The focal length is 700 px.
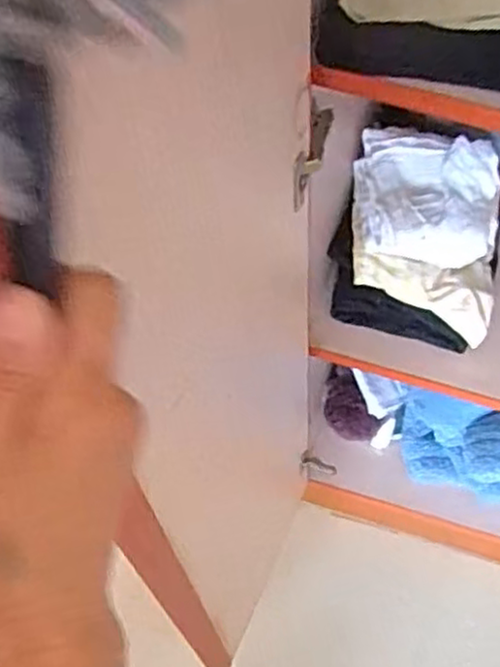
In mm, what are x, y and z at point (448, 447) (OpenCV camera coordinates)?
(393, 228, 1336)

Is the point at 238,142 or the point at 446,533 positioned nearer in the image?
the point at 238,142

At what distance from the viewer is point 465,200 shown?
1.008 meters

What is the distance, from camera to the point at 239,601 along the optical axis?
3.949 feet

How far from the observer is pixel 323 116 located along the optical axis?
29.94 inches

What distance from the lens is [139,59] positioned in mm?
635

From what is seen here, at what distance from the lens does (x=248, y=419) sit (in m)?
1.099

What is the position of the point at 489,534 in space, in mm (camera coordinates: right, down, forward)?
(491, 411, 1341)

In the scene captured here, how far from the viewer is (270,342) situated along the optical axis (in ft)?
3.364

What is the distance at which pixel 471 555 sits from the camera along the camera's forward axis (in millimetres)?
1392

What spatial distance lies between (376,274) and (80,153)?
447mm

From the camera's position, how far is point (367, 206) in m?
0.993

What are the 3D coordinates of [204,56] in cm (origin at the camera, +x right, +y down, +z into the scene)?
(-3.1, -21.6, 63.4)

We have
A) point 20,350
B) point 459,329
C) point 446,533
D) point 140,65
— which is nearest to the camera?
point 20,350

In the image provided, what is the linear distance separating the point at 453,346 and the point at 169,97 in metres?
0.555

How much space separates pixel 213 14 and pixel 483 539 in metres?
1.117

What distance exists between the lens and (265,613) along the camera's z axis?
1473 millimetres

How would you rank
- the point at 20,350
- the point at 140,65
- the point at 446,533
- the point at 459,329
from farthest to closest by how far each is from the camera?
the point at 446,533, the point at 459,329, the point at 140,65, the point at 20,350

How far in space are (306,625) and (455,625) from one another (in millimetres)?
325

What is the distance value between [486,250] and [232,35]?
21.92 inches

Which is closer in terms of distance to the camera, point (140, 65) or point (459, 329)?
point (140, 65)

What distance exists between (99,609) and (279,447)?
959 millimetres

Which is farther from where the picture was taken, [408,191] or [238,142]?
[408,191]
